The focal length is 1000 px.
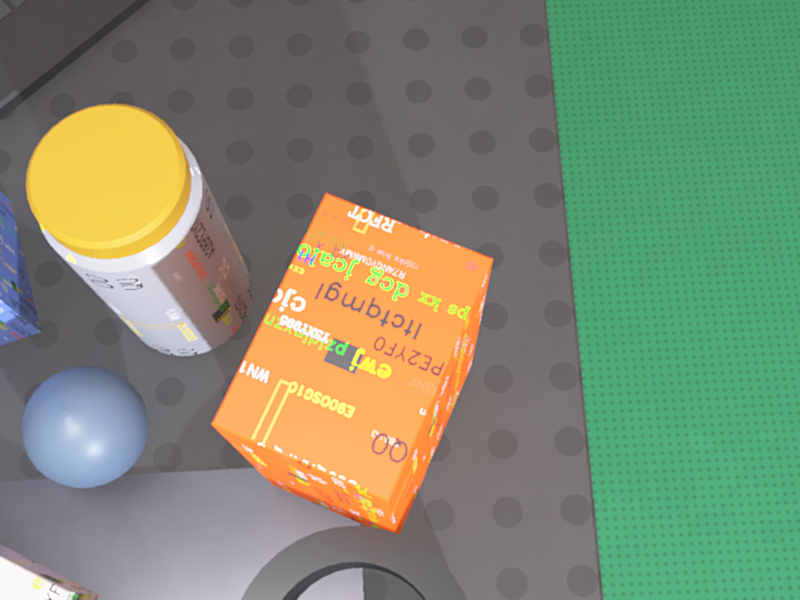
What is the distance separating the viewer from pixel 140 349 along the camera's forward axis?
0.512m

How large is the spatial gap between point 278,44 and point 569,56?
40.57 inches

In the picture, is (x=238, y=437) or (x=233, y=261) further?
(x=233, y=261)

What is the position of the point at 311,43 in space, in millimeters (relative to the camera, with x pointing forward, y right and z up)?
(567, -50, 146)

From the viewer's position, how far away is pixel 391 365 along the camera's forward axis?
1.132ft

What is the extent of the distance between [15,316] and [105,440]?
0.089 metres

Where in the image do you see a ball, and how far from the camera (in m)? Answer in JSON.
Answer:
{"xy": [85, 427], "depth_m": 0.441}

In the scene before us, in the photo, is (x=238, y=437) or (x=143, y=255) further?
(x=143, y=255)

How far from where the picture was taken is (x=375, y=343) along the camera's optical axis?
1.141ft

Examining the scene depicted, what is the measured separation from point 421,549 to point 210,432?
0.431 ft

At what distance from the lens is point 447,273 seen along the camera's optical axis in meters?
0.355

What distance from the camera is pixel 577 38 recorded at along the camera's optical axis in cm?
152.8

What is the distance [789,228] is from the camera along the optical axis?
4.674 feet

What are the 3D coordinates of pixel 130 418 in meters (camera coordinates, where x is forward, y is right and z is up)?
(0.455, -0.123, -0.054)

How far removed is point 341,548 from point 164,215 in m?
0.163

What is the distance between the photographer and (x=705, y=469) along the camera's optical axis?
1320mm

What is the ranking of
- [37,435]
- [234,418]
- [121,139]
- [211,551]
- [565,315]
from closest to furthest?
[234,418], [121,139], [37,435], [211,551], [565,315]

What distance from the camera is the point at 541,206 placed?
533 mm

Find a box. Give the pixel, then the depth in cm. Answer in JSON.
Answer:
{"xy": [358, 363], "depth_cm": 34.6}
